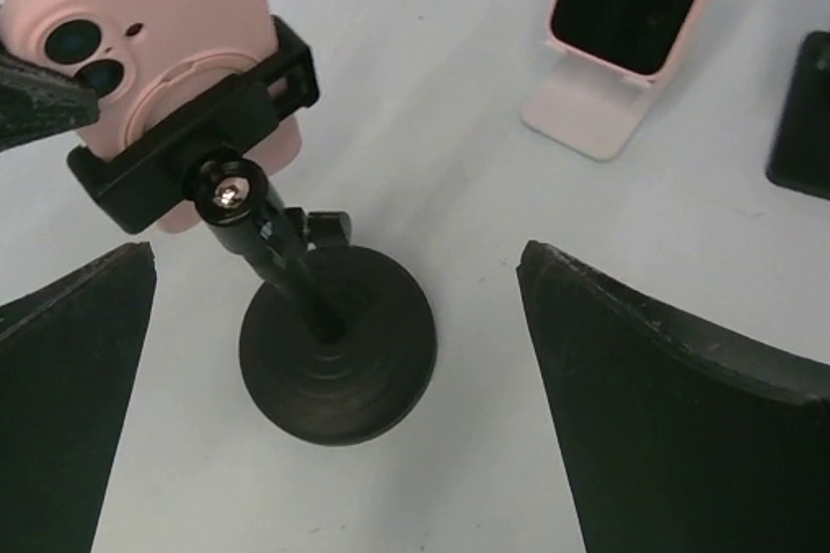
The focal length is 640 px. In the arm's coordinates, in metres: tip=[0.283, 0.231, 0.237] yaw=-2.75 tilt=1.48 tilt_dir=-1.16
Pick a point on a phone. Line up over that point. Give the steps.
Phone: pixel (157, 12)
Where the gripper would land: (432, 448)
Offset right in the picture ≈ -0.047 m
Offset up in the picture ≈ 0.071 m
Picture right, in the arm's axes = (cos(yaw), sin(yaw)) = (cos(-2.75), sin(-2.75)) = (-0.924, -0.382)
Picture up, in the arm's axes = (-sin(yaw), cos(yaw)) = (0.382, -0.924)
Move = offset right · picture right + offset up · picture up = -0.047 · (-0.924, -0.382) + 0.071 · (0.382, -0.924) = (0.071, -0.048) m
Goal = tip + move = (0.283, 0.231) + (0.071, -0.048) = (0.354, 0.183) m
Distance to move = √(0.071² + (-0.048)²) = 0.086 m
Lined up already (within 0.02 m)? 0.086 ≥ 0.02, so no
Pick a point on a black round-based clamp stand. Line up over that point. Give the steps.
Black round-based clamp stand: pixel (338, 343)
Where the gripper would land: (432, 448)
Offset right in the picture ≈ -0.045 m
Offset up in the picture ≈ 0.052 m
Picture right, in the arm's axes = (cos(yaw), sin(yaw)) = (cos(-2.75), sin(-2.75)) = (-0.924, -0.382)
Picture up, in the arm's axes = (-sin(yaw), cos(yaw)) = (0.382, -0.924)
Move = offset right · picture right + offset up · picture up = -0.045 · (-0.924, -0.382) + 0.052 · (0.382, -0.924) = (0.061, -0.031) m
Goal = tip + move = (0.283, 0.231) + (0.061, -0.031) = (0.344, 0.200) m
Distance to move = √(0.061² + (-0.031)²) = 0.068 m
Lined up already (within 0.02 m)? 0.068 ≥ 0.02, so no
